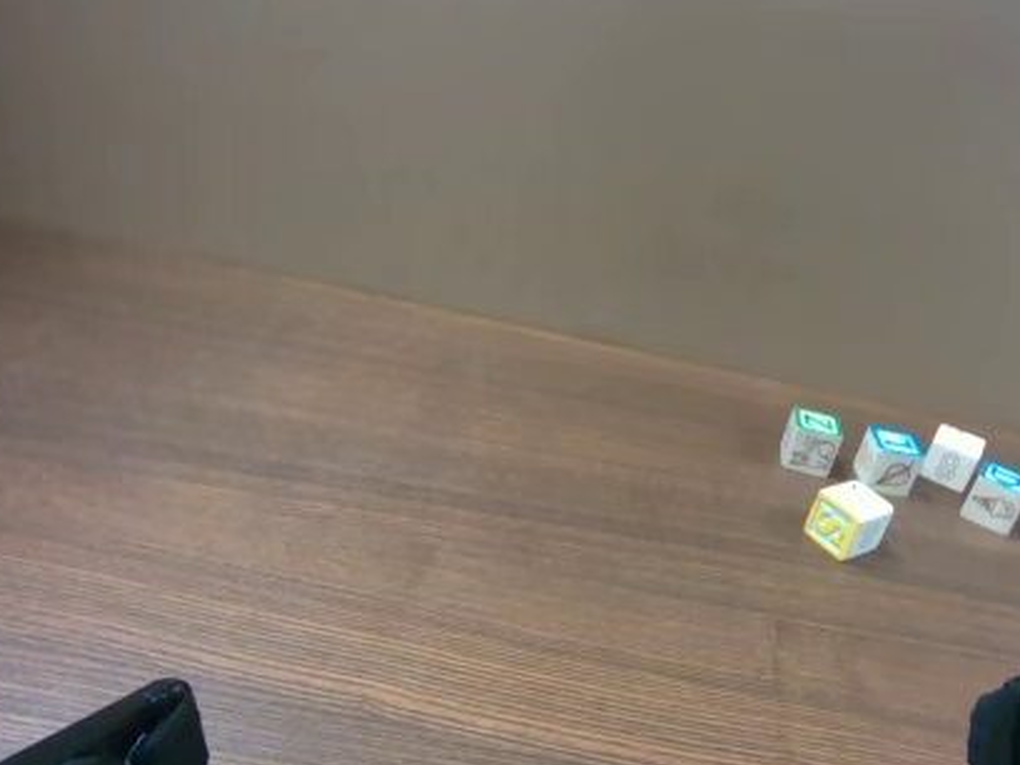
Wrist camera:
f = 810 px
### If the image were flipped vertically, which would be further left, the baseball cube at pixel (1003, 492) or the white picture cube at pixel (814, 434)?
the white picture cube

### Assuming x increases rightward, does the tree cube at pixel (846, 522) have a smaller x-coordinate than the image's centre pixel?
no

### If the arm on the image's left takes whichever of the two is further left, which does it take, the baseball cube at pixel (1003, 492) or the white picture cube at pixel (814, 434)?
the white picture cube

